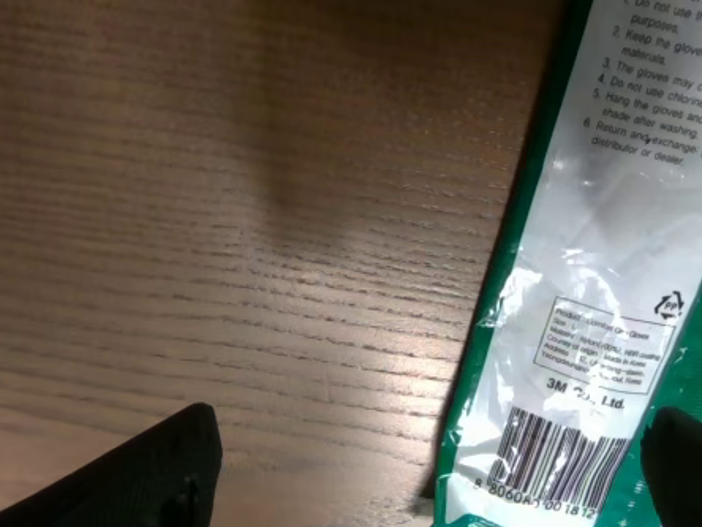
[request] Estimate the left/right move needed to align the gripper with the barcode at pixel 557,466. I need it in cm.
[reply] right 3.9
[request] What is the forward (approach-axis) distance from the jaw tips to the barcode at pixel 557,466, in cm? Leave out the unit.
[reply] 3.8
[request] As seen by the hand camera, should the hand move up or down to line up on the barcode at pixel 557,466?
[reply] down
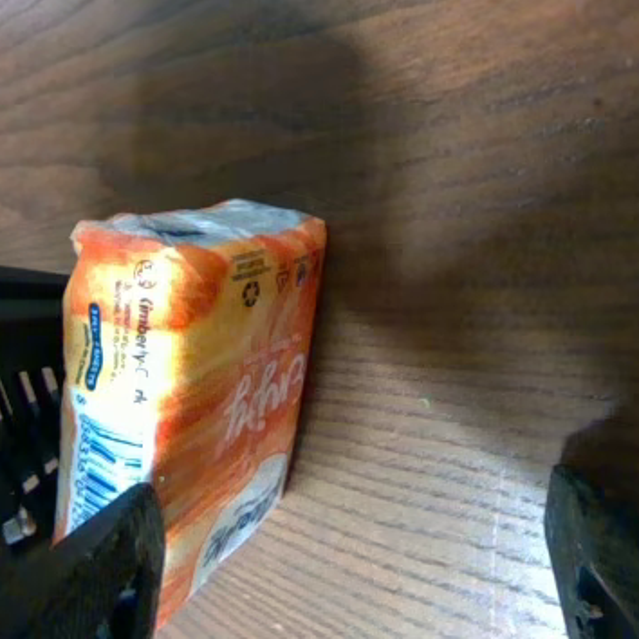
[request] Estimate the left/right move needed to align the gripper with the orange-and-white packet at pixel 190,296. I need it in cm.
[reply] left 2.2
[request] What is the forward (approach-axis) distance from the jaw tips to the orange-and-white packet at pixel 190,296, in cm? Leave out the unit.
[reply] 0.8
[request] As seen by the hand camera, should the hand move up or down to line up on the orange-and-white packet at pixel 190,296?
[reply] up
